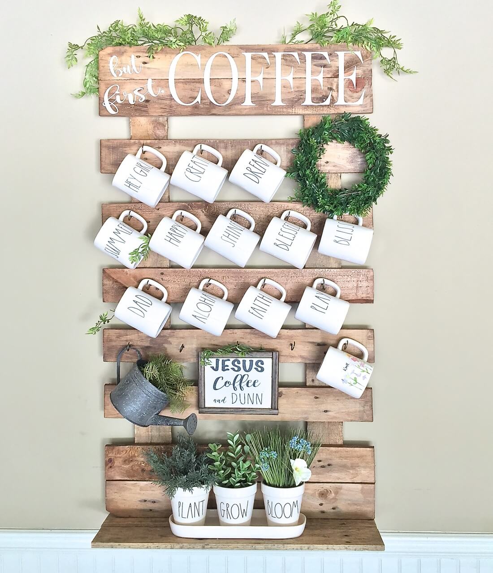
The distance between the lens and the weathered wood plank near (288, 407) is 6 ft.
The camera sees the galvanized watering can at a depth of 6 ft.
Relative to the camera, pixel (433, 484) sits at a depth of 6 ft.
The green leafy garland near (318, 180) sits 6 ft from the camera.
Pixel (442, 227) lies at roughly 6 ft from the camera.
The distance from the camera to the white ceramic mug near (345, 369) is 6 ft.
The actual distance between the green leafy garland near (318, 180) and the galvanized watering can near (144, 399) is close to 2 ft.
